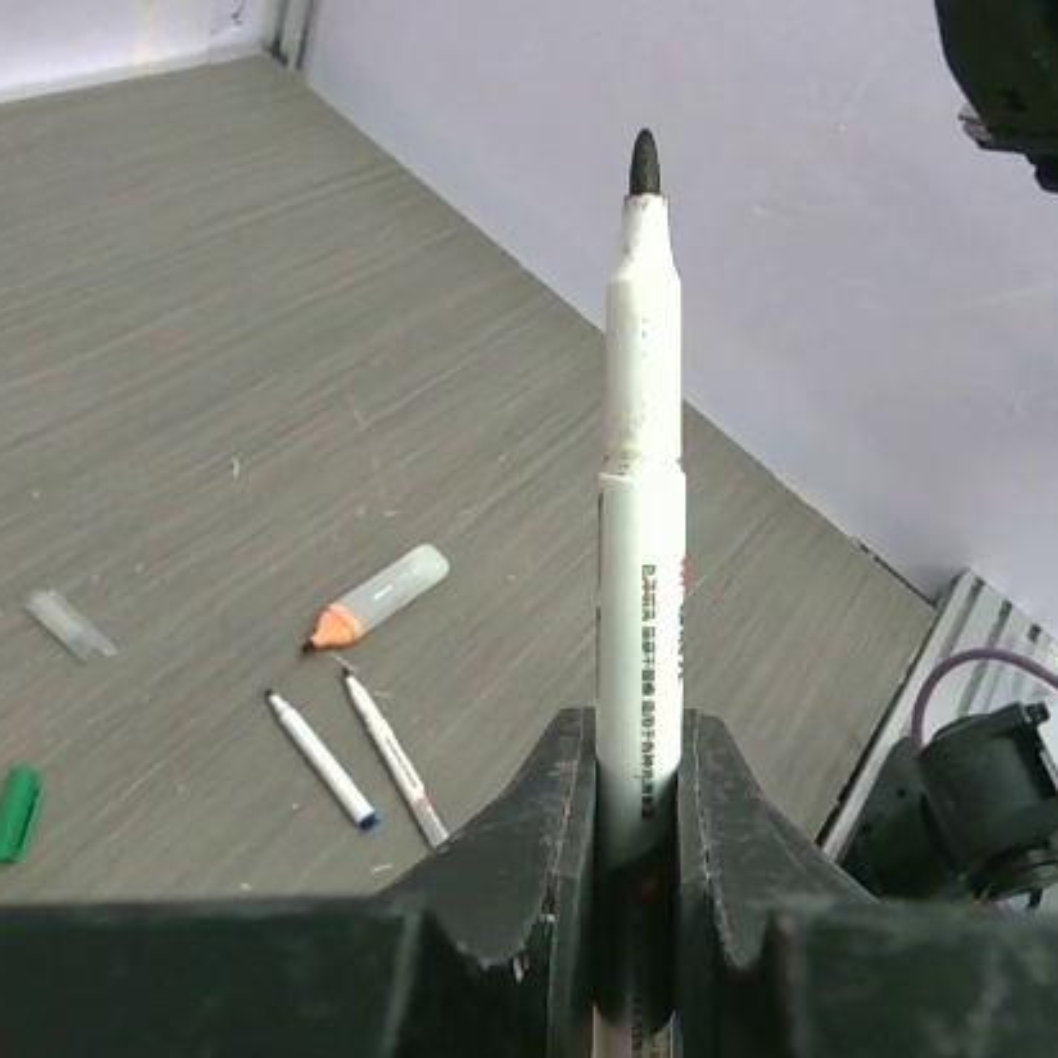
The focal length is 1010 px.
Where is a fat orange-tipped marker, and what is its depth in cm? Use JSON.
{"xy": [399, 584], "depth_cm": 55.8}
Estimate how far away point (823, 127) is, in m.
0.687
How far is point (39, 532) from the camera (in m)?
0.495
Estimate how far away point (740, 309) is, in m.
0.788
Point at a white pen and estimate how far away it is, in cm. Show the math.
Position in the image: (309, 743)
Opposite edges: (271, 692), (371, 826)
Apparent span = √((371 − 271)² + (826 − 692)²) = 167 px
Real span ≈ 8.4 cm
Distance = focal length × real span ÷ apparent span = 1010 × 8.4 ÷ 167 = 50.8 cm
